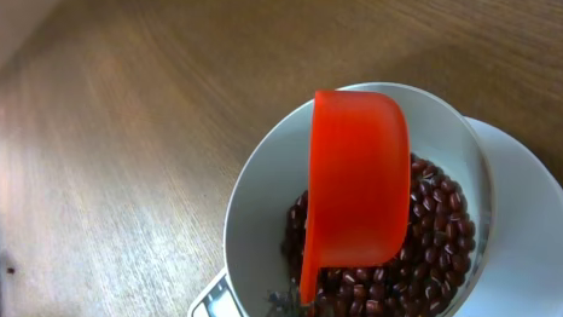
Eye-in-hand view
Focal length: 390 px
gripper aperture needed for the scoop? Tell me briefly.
About 3 centimeters, judging by the image.
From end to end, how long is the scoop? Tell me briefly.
Looks like 5 centimeters.
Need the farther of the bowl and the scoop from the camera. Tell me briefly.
That would be the bowl.
